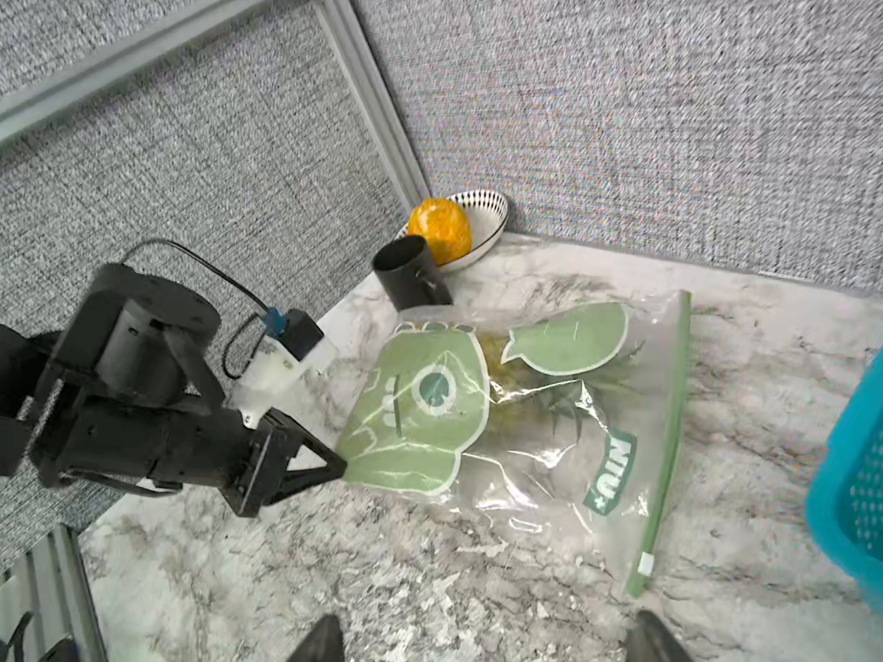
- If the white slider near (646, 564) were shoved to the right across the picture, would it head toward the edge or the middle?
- The edge
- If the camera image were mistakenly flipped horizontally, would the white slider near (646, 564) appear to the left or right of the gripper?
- Left
